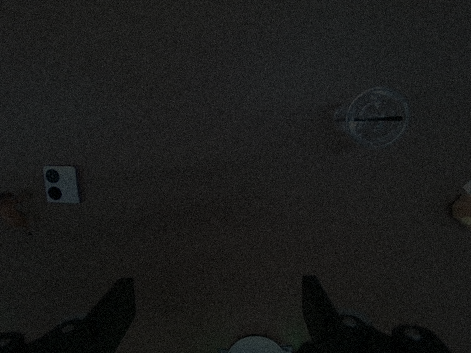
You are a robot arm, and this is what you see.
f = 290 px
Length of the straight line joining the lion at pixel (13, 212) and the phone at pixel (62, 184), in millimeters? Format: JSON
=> {"result_mm": 126}
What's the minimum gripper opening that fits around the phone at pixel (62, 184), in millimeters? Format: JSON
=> {"result_mm": 81}
